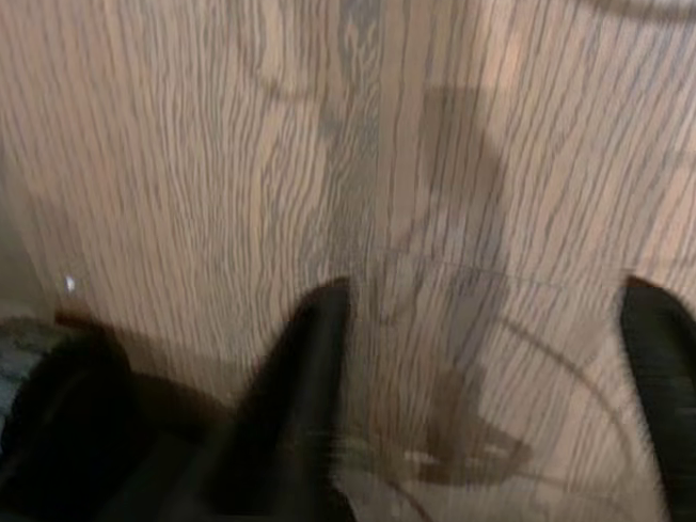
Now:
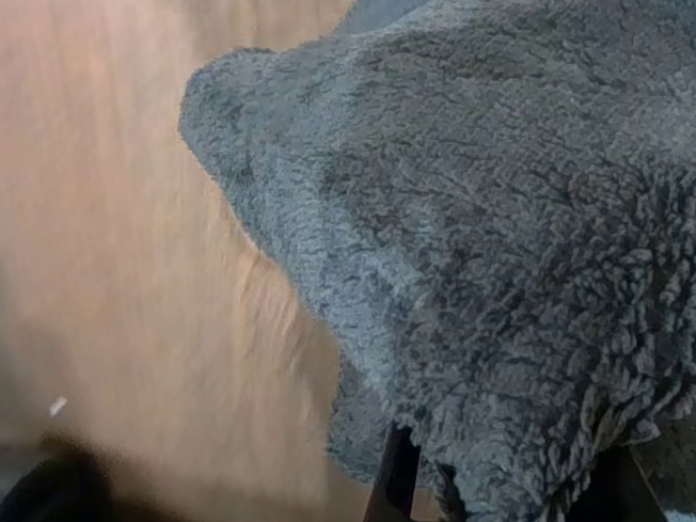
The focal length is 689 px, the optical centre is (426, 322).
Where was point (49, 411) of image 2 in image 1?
[63, 286]
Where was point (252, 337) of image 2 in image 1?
[270, 224]
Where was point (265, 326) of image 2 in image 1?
[284, 212]
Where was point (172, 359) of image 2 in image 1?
[187, 241]
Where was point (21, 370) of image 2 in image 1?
[32, 246]
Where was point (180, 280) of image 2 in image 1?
[195, 161]
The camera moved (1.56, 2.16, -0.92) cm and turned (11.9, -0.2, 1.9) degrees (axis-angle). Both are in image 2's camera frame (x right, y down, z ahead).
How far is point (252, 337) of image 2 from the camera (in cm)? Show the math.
Match in image 1: (270, 224)
Lens distortion: small
With the camera's turn undone = (270, 224) rotated by (-11.9, 0.2, -1.9) degrees = (273, 373)
Disparity in y = 373 - 337 = 36 px
Pixels from centre = 373 - 322 = 51 px
Depth = (focal length * move down - pixels from centre * move ahead) / disparity = (689 * 2.16 - 51 * (-0.92)) / 36 = (1488.24 - (-46.92)) / 36 = 1535.16 / 36 = 42.6 cm
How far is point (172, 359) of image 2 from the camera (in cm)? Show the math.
Match in image 1: (187, 241)
Lens distortion: small
With the camera's turn undone = (187, 241) rotated by (-11.9, 0.2, -1.9) degrees = (190, 393)
Disparity in y = 393 - 359 = 34 px
Pixels from centre = 393 - 322 = 71 px
Depth = (focal length * move down - pixels from centre * move ahead) / disparity = (689 * 2.16 - 71 * (-0.92)) / 34 = (1488.24 - (-65.32)) / 34 = 1553.56 / 34 = 45.7 cm
